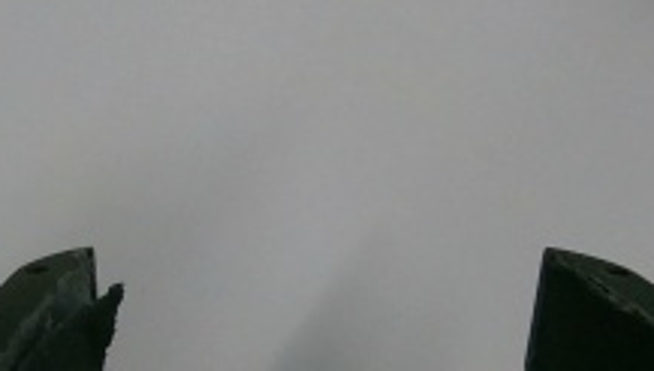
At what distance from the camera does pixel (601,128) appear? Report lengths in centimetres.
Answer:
24.7 cm
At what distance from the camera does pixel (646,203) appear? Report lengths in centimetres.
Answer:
23.0 cm
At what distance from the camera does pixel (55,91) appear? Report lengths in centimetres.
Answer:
21.5 cm
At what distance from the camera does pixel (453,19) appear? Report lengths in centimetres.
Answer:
26.8 cm
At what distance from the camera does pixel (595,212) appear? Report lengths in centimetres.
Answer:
22.4 cm
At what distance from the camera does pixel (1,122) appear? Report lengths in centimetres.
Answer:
20.5 cm
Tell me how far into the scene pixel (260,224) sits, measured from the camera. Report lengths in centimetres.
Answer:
19.9 cm
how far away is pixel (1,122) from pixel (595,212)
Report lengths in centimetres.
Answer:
19.6 cm
